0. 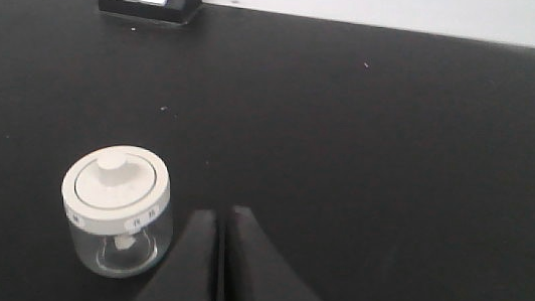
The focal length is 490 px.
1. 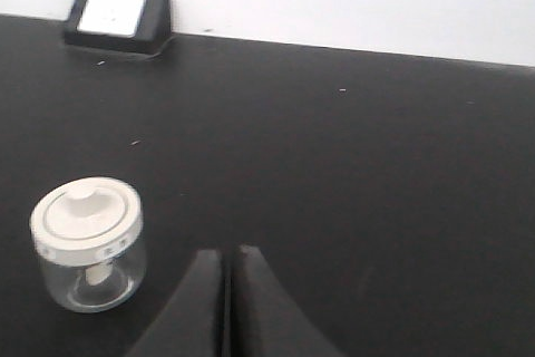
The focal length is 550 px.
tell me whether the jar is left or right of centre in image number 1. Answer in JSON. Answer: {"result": "left"}
